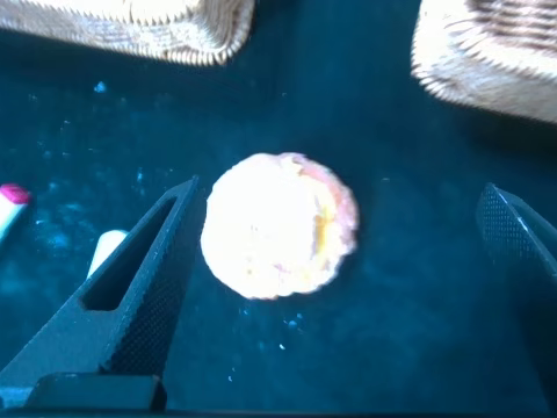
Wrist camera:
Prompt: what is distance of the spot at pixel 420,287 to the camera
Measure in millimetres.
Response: 210 mm

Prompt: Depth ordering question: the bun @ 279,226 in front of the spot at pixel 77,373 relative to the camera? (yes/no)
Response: no

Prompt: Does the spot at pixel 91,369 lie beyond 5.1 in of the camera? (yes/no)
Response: no

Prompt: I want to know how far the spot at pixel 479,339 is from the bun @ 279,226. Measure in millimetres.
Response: 140 mm

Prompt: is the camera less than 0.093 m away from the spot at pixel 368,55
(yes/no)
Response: no

